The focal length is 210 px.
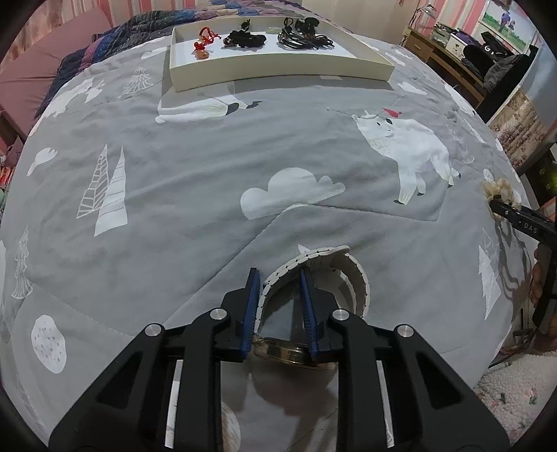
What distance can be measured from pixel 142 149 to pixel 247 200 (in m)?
0.111

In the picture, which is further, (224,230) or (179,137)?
(179,137)

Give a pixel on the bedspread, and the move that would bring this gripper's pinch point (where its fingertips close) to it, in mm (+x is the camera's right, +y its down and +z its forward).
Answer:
(195, 174), offset (-63, -71, 21)

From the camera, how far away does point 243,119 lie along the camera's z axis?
0.595 feet

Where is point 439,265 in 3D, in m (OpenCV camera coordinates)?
(0.140, 0.038, 0.146)

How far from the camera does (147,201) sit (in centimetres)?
13.9

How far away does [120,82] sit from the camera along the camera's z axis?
20.2 cm

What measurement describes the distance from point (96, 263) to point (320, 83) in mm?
299

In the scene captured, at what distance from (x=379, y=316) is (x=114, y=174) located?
0.239m

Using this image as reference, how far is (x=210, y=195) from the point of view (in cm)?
14.7

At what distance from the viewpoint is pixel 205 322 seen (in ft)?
0.231

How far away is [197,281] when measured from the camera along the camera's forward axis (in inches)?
4.83

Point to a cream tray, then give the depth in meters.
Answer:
(279, 70), 0.213 meters

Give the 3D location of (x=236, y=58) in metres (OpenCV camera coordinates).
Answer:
(-0.046, -0.177, 0.181)

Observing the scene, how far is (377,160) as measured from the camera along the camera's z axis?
18.2cm

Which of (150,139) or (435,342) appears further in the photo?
(150,139)

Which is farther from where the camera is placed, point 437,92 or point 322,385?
point 437,92

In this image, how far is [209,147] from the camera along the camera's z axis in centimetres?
16.4

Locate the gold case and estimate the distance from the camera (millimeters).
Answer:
(289, 355), 77 millimeters

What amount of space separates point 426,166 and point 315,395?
241 mm

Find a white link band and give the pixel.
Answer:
(355, 275)
